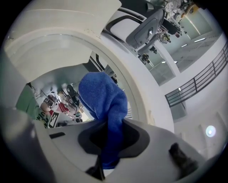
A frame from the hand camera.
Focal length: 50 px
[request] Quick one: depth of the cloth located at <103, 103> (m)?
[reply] 0.094
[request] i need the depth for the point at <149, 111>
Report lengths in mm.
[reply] 164
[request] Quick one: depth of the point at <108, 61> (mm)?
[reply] 250
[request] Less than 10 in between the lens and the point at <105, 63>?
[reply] no
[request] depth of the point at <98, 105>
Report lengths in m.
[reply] 0.091
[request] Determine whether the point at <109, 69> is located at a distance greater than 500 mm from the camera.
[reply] yes
